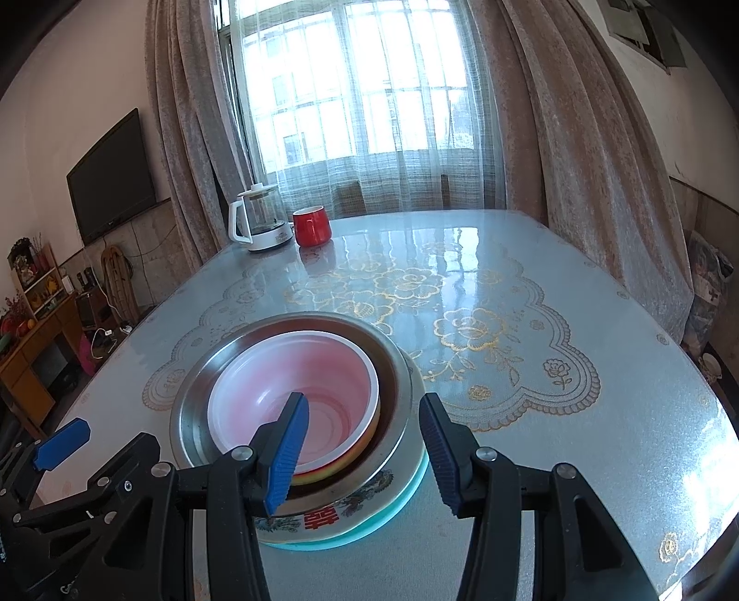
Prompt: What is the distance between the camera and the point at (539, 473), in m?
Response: about 0.067 metres

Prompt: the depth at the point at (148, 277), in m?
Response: about 1.404 metres

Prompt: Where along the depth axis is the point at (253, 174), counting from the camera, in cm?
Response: about 103.0 centimetres

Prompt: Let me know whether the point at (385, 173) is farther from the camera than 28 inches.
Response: yes

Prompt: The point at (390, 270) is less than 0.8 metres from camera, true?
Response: yes

